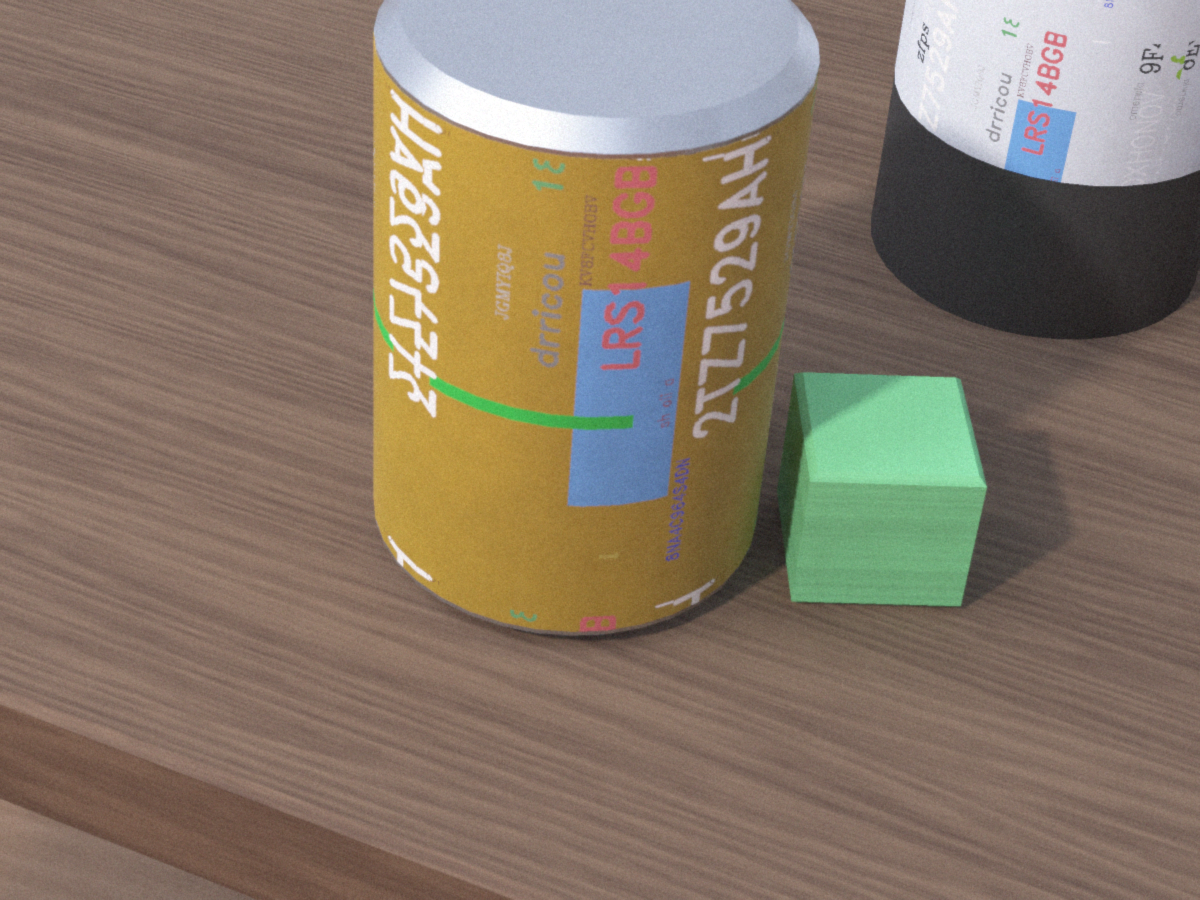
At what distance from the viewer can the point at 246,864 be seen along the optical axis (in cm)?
39.7

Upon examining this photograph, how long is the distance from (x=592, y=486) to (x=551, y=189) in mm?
60

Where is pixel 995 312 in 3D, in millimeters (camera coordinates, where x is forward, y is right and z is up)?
(501, 87, 30)

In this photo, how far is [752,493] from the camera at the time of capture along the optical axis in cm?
42.1

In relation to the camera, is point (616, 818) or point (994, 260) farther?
point (994, 260)

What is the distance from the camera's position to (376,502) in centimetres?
43.0

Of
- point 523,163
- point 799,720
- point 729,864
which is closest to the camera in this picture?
point 523,163

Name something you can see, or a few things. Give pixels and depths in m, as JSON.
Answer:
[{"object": "cube", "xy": [879, 489], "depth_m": 0.411}]

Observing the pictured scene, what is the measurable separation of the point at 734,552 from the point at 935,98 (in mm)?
121

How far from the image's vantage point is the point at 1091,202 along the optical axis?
47.9 cm

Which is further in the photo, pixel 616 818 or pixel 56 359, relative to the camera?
pixel 56 359

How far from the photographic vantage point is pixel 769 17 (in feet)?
1.240

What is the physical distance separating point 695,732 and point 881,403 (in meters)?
0.073

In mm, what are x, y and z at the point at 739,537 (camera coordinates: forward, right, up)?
(423, 26, -16)

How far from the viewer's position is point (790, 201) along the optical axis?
37.9 centimetres

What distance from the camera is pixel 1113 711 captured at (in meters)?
0.412

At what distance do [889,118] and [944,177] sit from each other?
0.028 meters

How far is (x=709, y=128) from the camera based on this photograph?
0.353 meters
